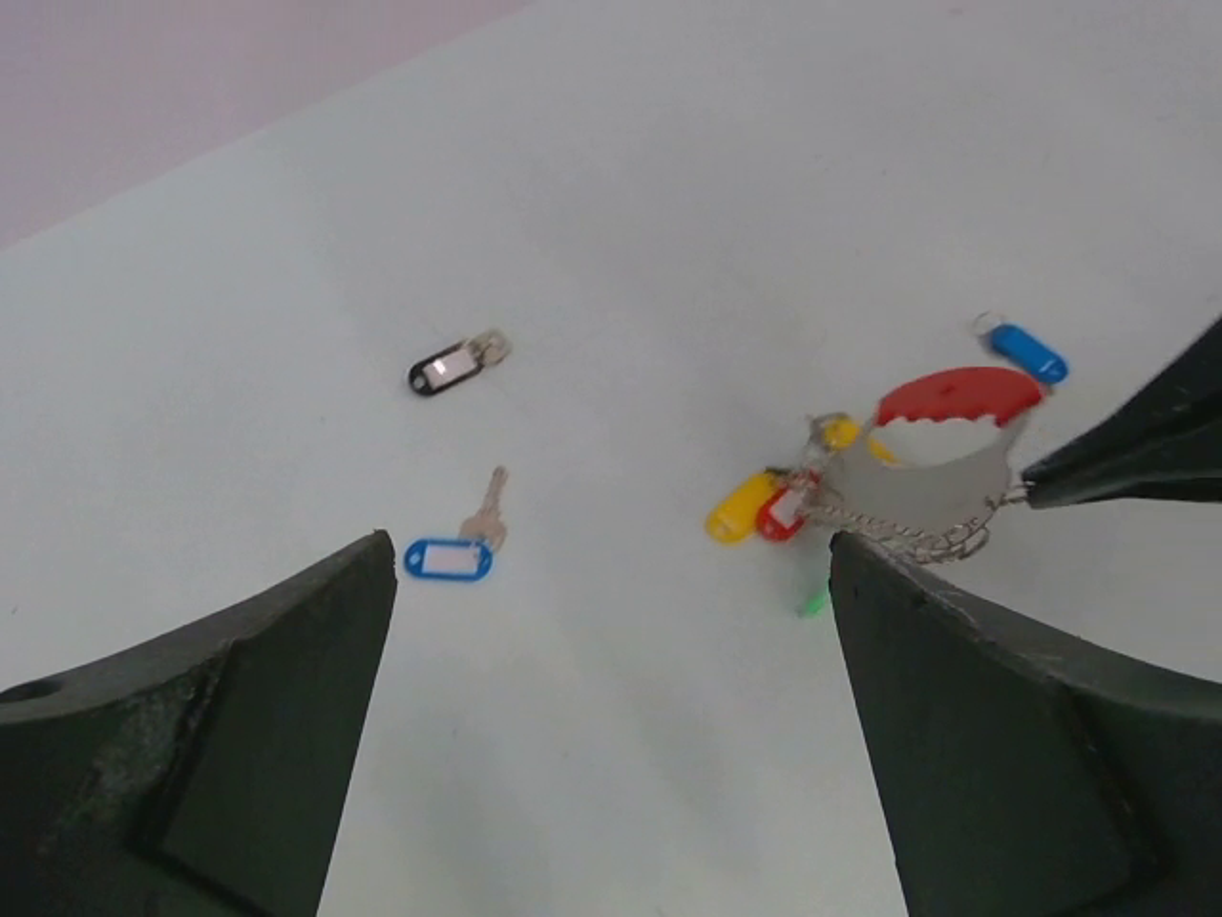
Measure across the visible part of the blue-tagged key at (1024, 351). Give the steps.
Real span ~ 6.0 cm
Endpoints: (976, 319), (1064, 377)
Span in the image = sqrt((1064 - 976)**2 + (377 - 319)**2) = 105 px
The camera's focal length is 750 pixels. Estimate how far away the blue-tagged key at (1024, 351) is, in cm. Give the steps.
Distance from the camera = focal length * real span / span in the image = 750 * 6.0 / 105 = 42.9 cm
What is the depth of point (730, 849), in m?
0.333
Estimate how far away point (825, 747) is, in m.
0.350
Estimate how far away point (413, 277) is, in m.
0.499
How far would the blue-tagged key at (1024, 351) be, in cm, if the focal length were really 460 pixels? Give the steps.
Distance from the camera = focal length * real span / span in the image = 460 * 6.0 / 105 = 26.3 cm
